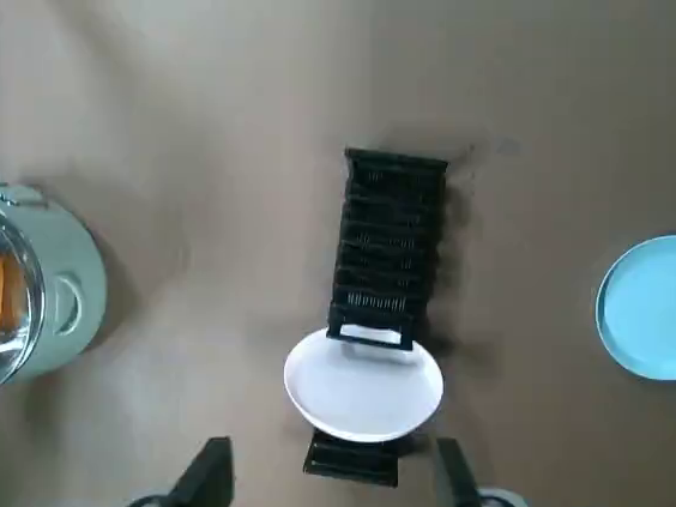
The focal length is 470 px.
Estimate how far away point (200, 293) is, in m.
0.642
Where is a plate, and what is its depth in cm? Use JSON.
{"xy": [669, 299], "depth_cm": 59.5}
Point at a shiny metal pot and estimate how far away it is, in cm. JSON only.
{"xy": [22, 227], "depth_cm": 52.4}
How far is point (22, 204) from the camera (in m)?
0.553
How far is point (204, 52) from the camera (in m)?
0.607
